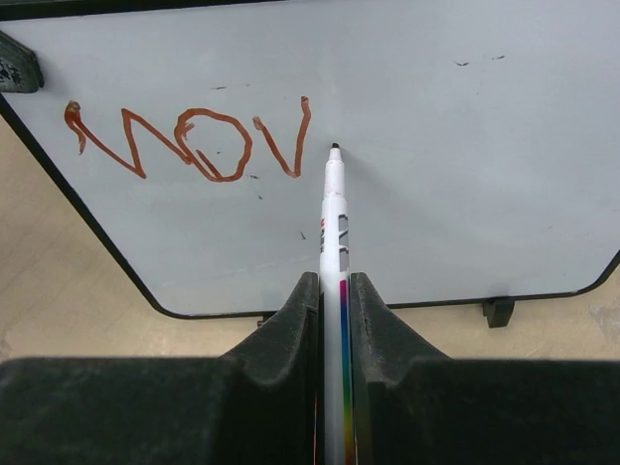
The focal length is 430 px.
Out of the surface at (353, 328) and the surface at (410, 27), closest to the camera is the surface at (353, 328).
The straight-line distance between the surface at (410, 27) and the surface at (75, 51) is 119 mm.
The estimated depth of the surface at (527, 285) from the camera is 277 mm.
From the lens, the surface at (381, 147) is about 192 mm away.
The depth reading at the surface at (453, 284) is 274 mm.
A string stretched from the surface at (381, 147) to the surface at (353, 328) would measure 115 mm.
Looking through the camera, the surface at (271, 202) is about 218 mm away.
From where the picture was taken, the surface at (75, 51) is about 157 mm away.
